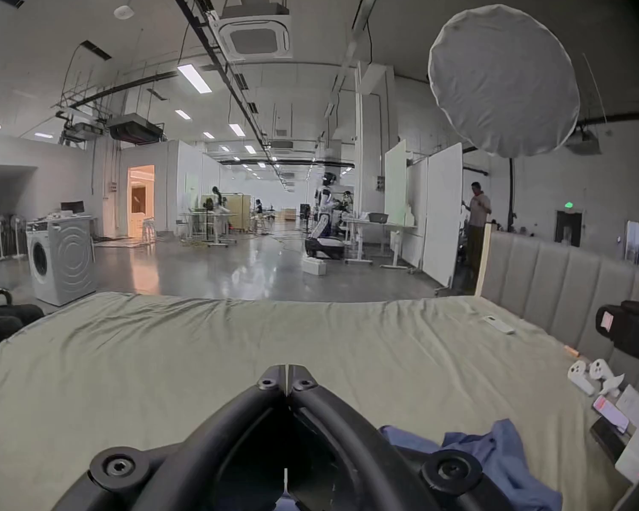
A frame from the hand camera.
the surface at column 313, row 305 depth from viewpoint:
0.98 m
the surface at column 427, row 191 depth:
3.40 m
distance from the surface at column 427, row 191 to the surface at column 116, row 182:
8.12 m
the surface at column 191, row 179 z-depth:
6.67 m
